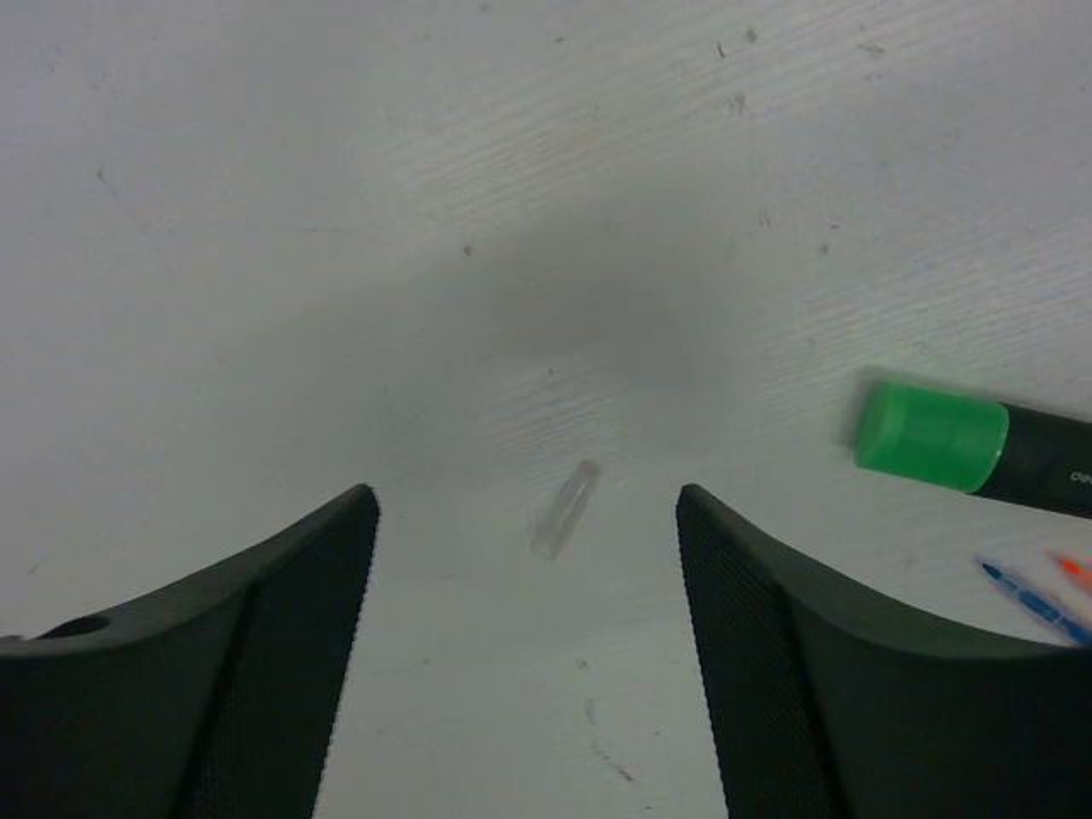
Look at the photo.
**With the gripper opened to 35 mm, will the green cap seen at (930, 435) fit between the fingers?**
Yep

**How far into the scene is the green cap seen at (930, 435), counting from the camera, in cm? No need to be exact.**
18 cm

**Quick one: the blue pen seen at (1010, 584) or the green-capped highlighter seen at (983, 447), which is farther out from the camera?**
The blue pen

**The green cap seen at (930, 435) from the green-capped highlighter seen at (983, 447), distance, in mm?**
14 mm

